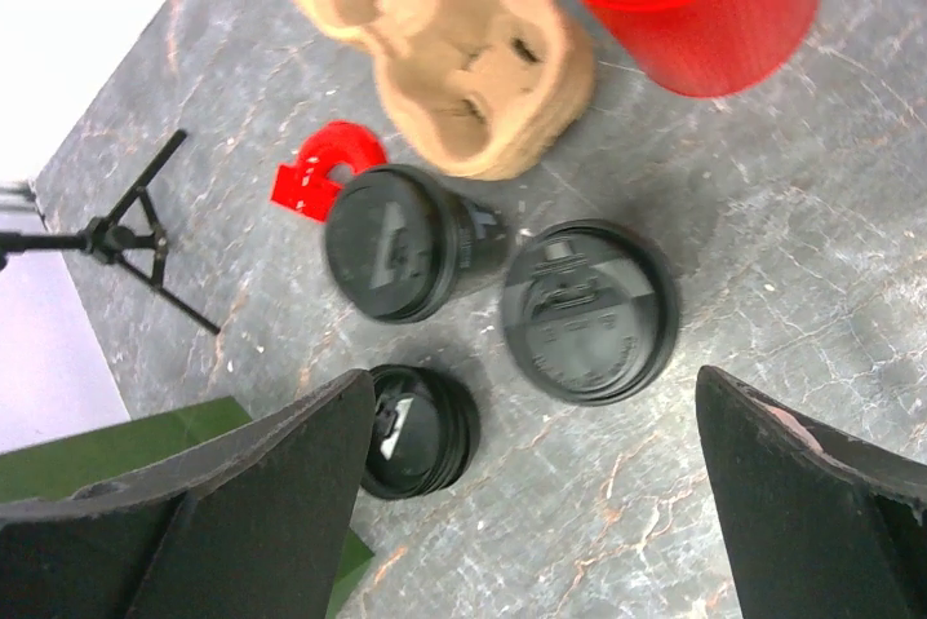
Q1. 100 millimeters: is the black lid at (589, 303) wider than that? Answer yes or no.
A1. No.

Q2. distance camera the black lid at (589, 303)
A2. That's 257 millimeters.

